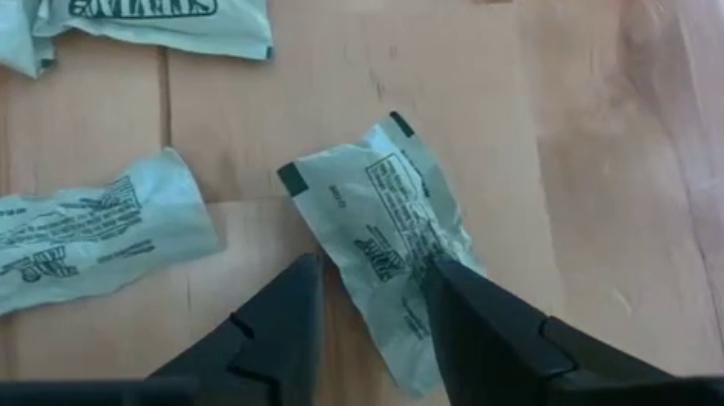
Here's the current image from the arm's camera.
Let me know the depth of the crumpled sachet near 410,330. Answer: Close to 4.3 in.
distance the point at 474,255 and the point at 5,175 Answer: Close to 4.2 in.
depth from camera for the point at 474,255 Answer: Approximately 4.6 in.
